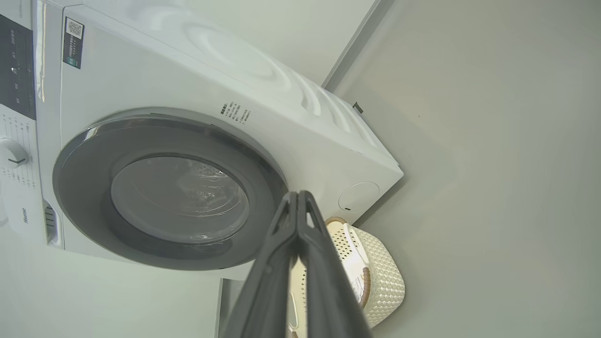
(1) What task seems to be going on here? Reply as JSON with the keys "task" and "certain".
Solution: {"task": "possibly doing laundry", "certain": false}
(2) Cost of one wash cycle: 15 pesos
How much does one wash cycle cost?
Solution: One wash cycle costs 15 pesos.
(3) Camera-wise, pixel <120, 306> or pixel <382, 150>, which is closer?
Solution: Pixel <382, 150>.
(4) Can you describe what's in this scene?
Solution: The view is tilted sideways and shows a white front-loading washing machine with a round, dark-rimmed door that is closed. Next to it, a pale woven-look basket with brown handles sits on a plain grey floor. Dark gripper fingers reach in from the edge of the picture.
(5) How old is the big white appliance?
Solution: I can't tell its age from the photo.
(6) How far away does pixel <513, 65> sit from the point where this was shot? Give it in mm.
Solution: 453 mm.
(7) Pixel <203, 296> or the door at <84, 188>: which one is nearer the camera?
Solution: The door at <84, 188>.
